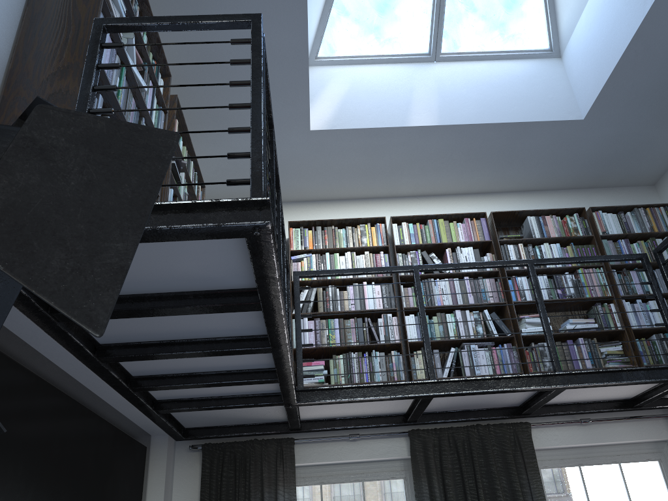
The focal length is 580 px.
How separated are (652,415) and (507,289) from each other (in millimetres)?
1431

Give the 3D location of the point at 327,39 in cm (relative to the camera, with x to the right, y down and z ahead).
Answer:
(-5, -158, 487)

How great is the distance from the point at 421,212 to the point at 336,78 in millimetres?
1496

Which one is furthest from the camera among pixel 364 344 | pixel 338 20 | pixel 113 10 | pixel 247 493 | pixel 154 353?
pixel 338 20

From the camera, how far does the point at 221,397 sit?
362cm

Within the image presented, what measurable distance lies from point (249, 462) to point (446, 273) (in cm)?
214

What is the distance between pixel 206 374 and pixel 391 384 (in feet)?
3.92

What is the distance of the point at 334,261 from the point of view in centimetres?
489

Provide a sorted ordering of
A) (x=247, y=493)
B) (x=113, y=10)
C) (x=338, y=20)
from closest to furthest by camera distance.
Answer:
(x=113, y=10), (x=247, y=493), (x=338, y=20)

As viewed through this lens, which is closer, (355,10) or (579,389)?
(579,389)

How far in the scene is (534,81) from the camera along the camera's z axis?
4.90 m

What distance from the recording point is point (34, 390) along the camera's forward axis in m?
2.42

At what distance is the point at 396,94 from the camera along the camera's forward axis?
479cm

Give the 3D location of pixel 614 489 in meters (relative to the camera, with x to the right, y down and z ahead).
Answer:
(2.14, 2.00, 4.41)

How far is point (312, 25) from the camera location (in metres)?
4.66

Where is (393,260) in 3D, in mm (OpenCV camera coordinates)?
(518, 289, 5016)

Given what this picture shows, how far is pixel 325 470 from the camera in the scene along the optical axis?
4423 mm

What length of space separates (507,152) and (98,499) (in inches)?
157

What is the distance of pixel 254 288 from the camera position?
7.36 feet

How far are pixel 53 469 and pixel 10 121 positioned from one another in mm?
1563

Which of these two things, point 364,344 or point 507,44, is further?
point 507,44

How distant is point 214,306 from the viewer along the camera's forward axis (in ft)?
7.27

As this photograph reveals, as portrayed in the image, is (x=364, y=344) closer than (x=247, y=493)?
No
